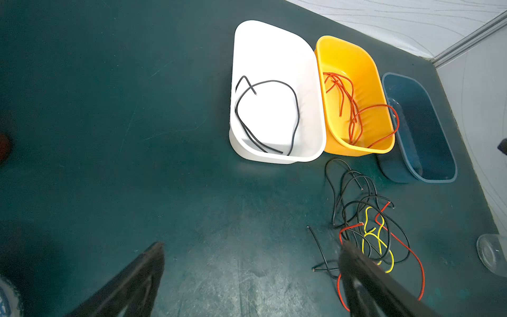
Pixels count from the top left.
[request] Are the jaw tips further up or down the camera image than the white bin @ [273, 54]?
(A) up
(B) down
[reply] (B)
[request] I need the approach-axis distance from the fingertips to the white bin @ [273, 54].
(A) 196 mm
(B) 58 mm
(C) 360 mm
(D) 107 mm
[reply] (C)
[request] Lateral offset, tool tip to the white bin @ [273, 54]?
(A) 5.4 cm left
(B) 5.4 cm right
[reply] (B)
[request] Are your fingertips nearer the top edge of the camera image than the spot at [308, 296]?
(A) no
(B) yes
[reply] (B)
